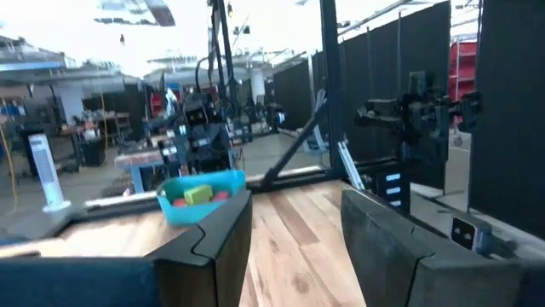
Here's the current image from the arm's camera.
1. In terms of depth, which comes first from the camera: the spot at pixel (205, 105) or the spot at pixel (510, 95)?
The spot at pixel (205, 105).
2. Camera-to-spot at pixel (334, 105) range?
2.5 feet.
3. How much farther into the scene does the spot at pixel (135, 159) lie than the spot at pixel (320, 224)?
3.6 feet.
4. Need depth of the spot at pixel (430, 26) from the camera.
7.3 feet.
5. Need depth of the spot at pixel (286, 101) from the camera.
14.4 feet.
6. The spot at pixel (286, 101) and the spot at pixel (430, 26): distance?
7.9 feet.
